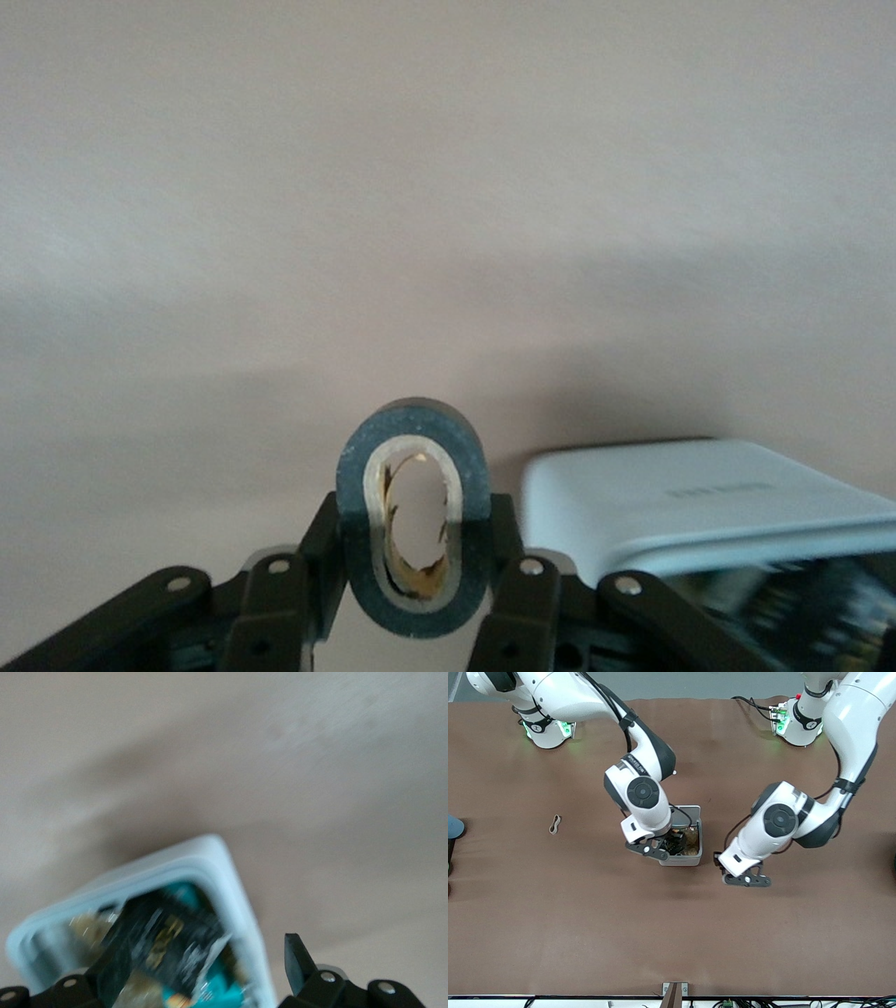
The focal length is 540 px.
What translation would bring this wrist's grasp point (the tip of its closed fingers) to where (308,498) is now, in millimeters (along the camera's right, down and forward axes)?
(-67, 23, 128)

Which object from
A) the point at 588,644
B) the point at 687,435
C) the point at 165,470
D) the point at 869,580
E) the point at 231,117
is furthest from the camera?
the point at 687,435

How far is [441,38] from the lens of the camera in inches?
10.46

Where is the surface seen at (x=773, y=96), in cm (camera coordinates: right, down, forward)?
(17.2, -13.1, 28.8)

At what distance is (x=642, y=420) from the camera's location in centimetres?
30.6

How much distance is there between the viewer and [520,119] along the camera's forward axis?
27.5cm

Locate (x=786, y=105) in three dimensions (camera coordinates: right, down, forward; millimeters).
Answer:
(180, -127, 290)

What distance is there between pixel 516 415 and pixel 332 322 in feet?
0.36

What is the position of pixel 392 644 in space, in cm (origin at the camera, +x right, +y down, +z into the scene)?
(-3.4, 17.4, 31.2)

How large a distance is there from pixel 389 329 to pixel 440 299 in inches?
1.21

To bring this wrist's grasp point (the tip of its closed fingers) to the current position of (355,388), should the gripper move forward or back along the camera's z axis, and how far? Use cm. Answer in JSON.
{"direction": "forward", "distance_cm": 12.2}

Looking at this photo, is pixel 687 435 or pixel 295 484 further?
pixel 687 435

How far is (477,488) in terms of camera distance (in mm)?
137

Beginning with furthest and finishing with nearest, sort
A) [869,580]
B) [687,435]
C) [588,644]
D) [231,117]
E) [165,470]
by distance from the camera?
[687,435] > [165,470] > [231,117] > [869,580] > [588,644]

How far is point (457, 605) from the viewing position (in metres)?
0.14

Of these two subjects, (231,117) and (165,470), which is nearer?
(231,117)

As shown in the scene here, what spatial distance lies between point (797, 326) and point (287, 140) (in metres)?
0.30

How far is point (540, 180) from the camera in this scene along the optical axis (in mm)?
281

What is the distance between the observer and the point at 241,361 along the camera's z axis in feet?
0.91

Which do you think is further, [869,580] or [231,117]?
[231,117]

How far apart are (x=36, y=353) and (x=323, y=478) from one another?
0.15 metres

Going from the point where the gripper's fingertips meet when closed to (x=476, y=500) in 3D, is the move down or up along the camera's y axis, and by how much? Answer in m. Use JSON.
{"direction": "up", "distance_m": 0.022}

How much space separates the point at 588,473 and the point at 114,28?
304 mm

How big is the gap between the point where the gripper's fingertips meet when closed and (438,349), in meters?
0.14

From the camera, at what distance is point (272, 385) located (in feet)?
0.92

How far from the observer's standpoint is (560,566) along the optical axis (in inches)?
4.97

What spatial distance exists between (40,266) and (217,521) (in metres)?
0.15
